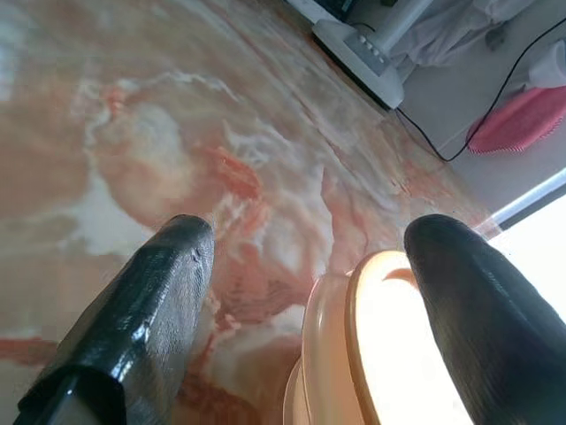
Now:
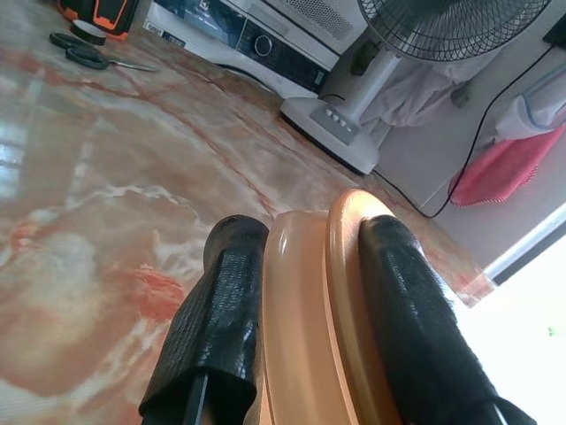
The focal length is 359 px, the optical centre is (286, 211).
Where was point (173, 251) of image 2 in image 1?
[242, 141]
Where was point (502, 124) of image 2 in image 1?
[536, 70]
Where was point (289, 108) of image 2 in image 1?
[322, 30]
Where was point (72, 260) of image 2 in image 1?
[161, 130]
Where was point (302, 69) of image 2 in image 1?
out of view
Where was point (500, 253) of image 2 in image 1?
[509, 202]
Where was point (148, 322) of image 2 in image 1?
[233, 197]
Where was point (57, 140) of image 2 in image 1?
[124, 16]
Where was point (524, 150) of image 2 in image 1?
[553, 100]
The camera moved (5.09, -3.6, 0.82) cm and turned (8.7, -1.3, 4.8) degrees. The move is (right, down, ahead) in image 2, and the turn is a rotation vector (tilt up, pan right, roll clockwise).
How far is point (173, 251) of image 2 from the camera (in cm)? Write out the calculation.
Same point in image 1: (242, 141)
Lens distortion: small
Without the rotation = (242, 141) rotated by (-8.7, 1.3, -4.8) degrees = (248, 200)
Shift in x = 248 - 173 = 75 px
Pixels from centre = 248 - 286 = -38 px
Depth = (focal length * move right - pixels from centre * move ahead) / shift = (359 * 5.09 - (-38) * 0.82) / 75 = (1827.31 - (-31.16)) / 75 = 1858.47 / 75 = 24.8 cm
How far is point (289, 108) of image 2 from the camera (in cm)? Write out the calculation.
Same point in image 1: (322, 30)
Lens distortion: small
Without the rotation = (322, 30) rotated by (-8.7, 1.3, -4.8) degrees = (316, 91)
Shift in x = 316 - 289 = 27 px
Pixels from centre = 316 - 286 = 30 px
Depth = (focal length * move right - pixels from centre * move ahead) / shift = (359 * 5.09 - 30 * 0.82) / 27 = (1827.31 - 24.6) / 27 = 1802.71 / 27 = 66.8 cm
